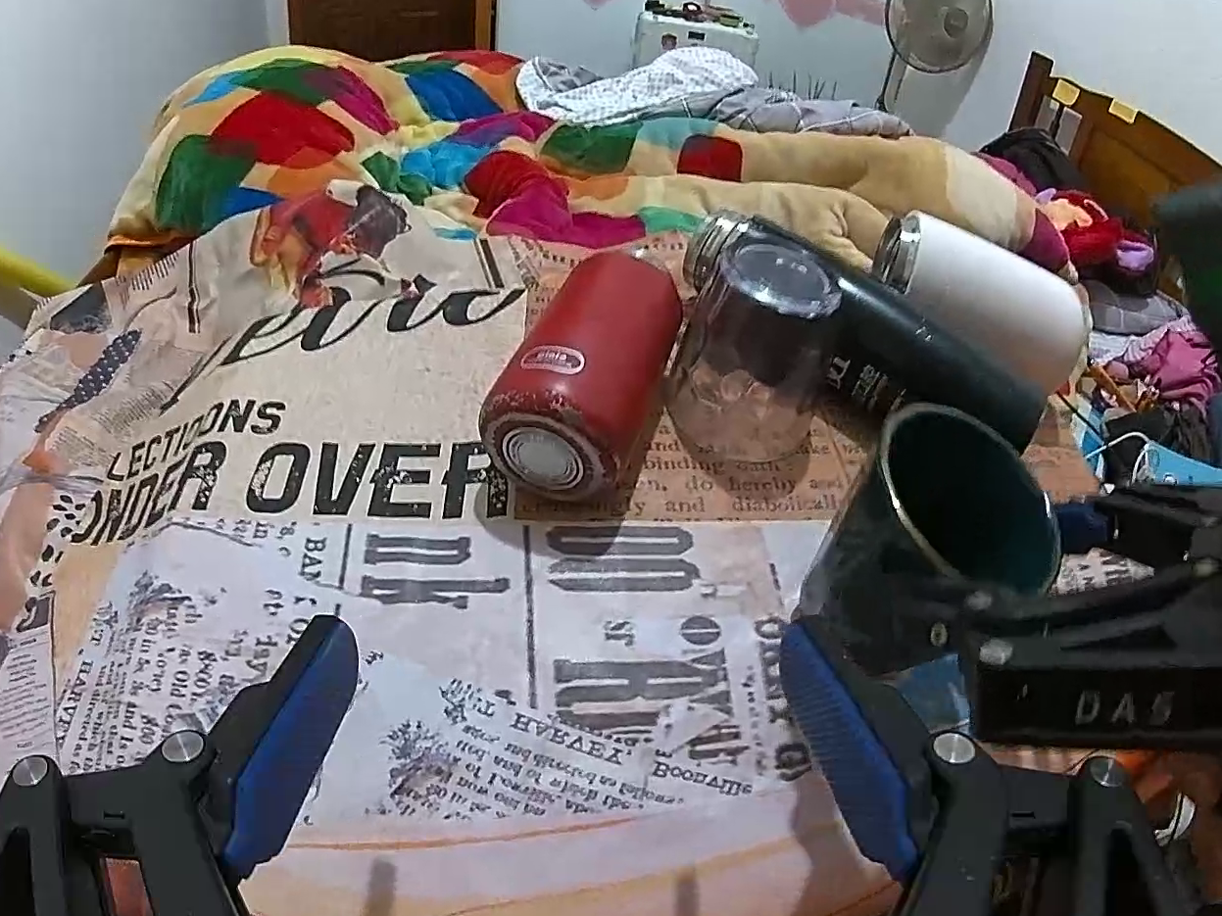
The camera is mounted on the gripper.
(1) Is the red flask seen at column 564, row 412 too wide to go between the gripper's fingers at their full opening of 78 mm?
A: Yes
B: No
Solution: B
(2) vertically in the picture, does the newspaper-print cloth seen at column 569, row 793 go down or up to reach the red flask seen at column 564, row 412?
A: up
B: down
Solution: A
